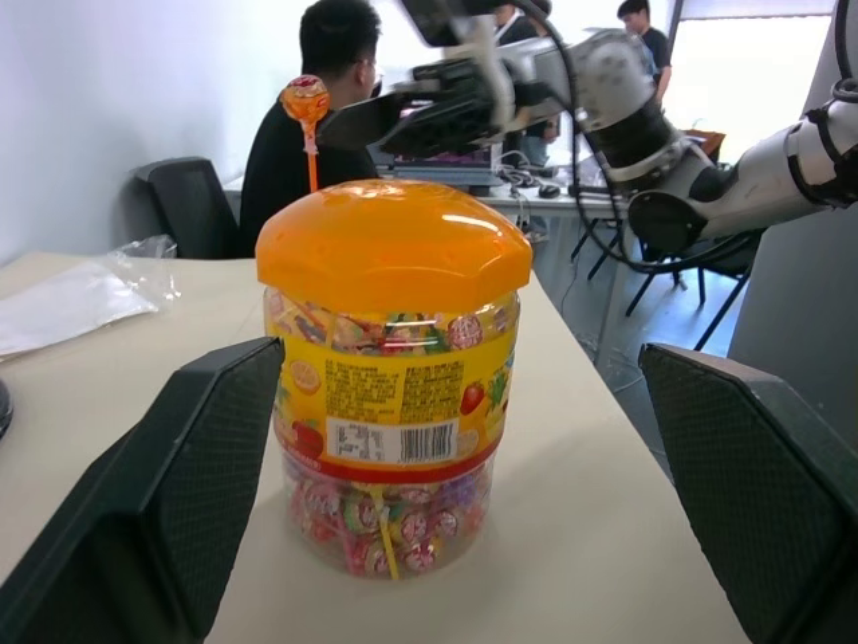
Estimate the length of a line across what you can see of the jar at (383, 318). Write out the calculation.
Actual size ≈ 21.4 cm
Edge pixels: (342, 568), (406, 182)
Size in the image = sqrt((406 - 342)^2 + (568 - 182)^2) = 391 px
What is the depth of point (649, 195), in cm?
41.4
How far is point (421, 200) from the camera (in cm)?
25.5
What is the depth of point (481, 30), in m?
0.299
